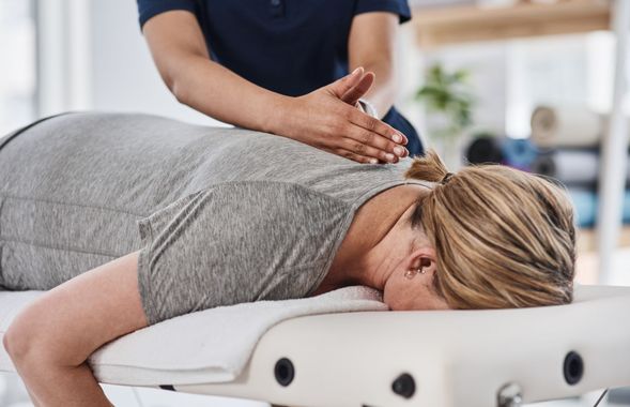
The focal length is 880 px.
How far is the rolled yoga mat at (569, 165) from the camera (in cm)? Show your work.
Opposite edges: (532, 167), (598, 167)
Actual size ~ 23.6 cm
Apparent size = 598 - 532 = 66 px
Depth = focal length * actual size / apparent size = 880 * 23.6 / 66 = 314.7 cm
